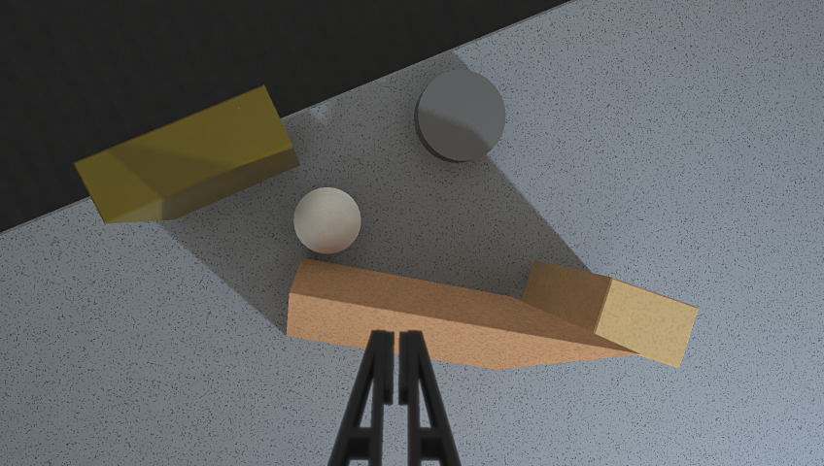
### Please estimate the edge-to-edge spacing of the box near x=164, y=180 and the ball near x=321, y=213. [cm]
1.8

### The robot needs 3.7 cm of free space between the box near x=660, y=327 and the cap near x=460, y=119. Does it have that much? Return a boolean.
true

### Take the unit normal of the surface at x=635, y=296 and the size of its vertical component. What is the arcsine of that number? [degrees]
90

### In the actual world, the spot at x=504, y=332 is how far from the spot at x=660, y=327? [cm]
11.0

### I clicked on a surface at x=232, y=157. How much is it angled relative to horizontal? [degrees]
0

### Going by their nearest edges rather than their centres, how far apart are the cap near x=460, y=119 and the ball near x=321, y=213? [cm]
5.9

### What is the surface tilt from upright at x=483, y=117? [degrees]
90

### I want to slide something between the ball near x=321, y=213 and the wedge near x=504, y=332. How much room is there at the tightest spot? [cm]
0.6

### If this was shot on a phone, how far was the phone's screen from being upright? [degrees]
80

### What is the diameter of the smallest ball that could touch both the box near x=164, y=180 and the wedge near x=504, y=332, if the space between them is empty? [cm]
5.3

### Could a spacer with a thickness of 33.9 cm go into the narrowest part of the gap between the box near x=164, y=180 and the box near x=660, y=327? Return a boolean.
false

